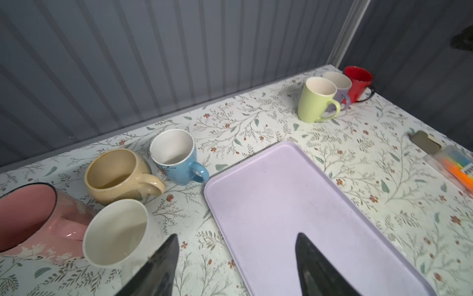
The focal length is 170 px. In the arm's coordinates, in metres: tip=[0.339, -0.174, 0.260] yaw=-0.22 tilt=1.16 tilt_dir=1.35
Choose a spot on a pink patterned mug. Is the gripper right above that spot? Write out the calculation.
Pink patterned mug: pixel (53, 245)
Spot straight below the gripper: (234, 279)
Error right in the image ≈ -0.250 m
Error up in the image ≈ 0.033 m
Image right, in the arm's axes = (cos(yaw), sin(yaw)) = (cos(-0.22), sin(-0.22)) = (0.976, -0.218)
Image up, in the arm's axes = (-sin(yaw), cos(yaw)) = (0.218, 0.976)
Move = error right * image right + error up * image up = -0.250 * (0.976, -0.218) + 0.033 * (0.218, 0.976) = (-0.237, 0.087) m
Target = tip + move = (0.339, -0.174) + (-0.237, 0.087) = (0.102, -0.087) m
Length of the move = sqrt((-0.237)^2 + 0.087^2) = 0.252 m
Lined up (within 0.02 m)? 0.252 >= 0.02, so no
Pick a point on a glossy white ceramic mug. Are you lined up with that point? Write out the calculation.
Glossy white ceramic mug: pixel (114, 230)
Spot straight below the gripper: (234, 279)
Error right in the image ≈ -0.192 m
Error up in the image ≈ 0.057 m
Image right, in the arm's axes = (cos(yaw), sin(yaw)) = (cos(-0.22), sin(-0.22)) = (0.976, -0.218)
Image up, in the arm's axes = (-sin(yaw), cos(yaw)) = (0.218, 0.976)
Move = error right * image right + error up * image up = -0.192 * (0.976, -0.218) + 0.057 * (0.218, 0.976) = (-0.175, 0.097) m
Target = tip + move = (0.339, -0.174) + (-0.175, 0.097) = (0.164, -0.077) m
Length of the move = sqrt((-0.175)^2 + 0.097^2) = 0.200 m
Lined up (within 0.02 m)? 0.200 >= 0.02, so no
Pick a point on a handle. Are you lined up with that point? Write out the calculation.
Handle: pixel (196, 167)
Spot straight below the gripper: (234, 279)
Error right in the image ≈ -0.070 m
Error up in the image ≈ 0.150 m
Image right, in the arm's axes = (cos(yaw), sin(yaw)) = (cos(-0.22), sin(-0.22)) = (0.976, -0.218)
Image up, in the arm's axes = (-sin(yaw), cos(yaw)) = (0.218, 0.976)
Move = error right * image right + error up * image up = -0.070 * (0.976, -0.218) + 0.150 * (0.218, 0.976) = (-0.036, 0.162) m
Target = tip + move = (0.339, -0.174) + (-0.036, 0.162) = (0.303, -0.012) m
Length of the move = sqrt((-0.036)^2 + 0.162^2) = 0.166 m
Lined up (within 0.02 m)? 0.166 >= 0.02, so no
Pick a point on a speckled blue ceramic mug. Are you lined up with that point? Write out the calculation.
Speckled blue ceramic mug: pixel (173, 150)
Spot straight below the gripper: (234, 279)
Error right in the image ≈ -0.135 m
Error up in the image ≈ 0.213 m
Image right, in the arm's axes = (cos(yaw), sin(yaw)) = (cos(-0.22), sin(-0.22)) = (0.976, -0.218)
Image up, in the arm's axes = (-sin(yaw), cos(yaw)) = (0.218, 0.976)
Move = error right * image right + error up * image up = -0.135 * (0.976, -0.218) + 0.213 * (0.218, 0.976) = (-0.085, 0.237) m
Target = tip + move = (0.339, -0.174) + (-0.085, 0.237) = (0.254, 0.063) m
Length of the move = sqrt((-0.085)^2 + 0.237^2) = 0.252 m
Lined up (within 0.02 m)? 0.252 >= 0.02, so no
